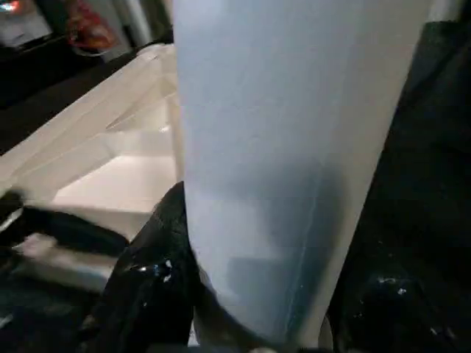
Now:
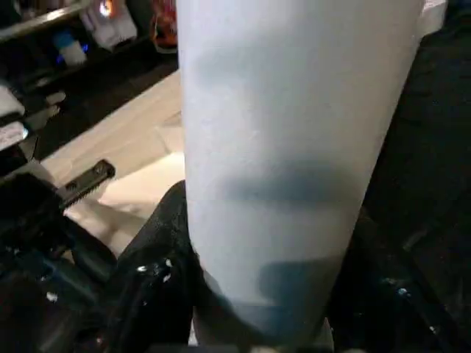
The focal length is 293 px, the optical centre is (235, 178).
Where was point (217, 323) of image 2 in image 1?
on the gripper
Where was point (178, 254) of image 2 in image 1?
on the gripper
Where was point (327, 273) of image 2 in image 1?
on the gripper
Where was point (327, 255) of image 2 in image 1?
on the gripper
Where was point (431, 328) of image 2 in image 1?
on the gripper
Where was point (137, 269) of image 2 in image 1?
on the gripper
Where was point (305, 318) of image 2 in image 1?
on the gripper
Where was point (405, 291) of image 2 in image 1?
on the gripper
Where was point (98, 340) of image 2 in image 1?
on the gripper
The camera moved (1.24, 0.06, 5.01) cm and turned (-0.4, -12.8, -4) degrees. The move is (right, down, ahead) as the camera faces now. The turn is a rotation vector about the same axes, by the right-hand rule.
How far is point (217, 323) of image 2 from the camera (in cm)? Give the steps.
In image 1: it moves with the camera, so can't triangulate
Estimated depth ~ 7.5 cm
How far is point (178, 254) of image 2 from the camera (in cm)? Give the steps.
In image 1: it moves with the camera, so can't triangulate
Estimated depth ~ 6.5 cm
